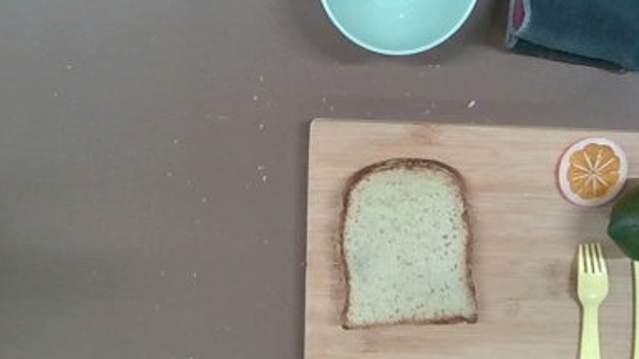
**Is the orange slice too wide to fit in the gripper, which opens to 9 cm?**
no

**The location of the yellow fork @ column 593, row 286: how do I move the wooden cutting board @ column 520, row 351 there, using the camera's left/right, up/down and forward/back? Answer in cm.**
5.4 cm to the right; 6.1 cm up; 2.7 cm back

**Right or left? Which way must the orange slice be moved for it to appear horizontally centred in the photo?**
left

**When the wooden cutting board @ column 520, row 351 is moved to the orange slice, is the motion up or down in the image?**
up

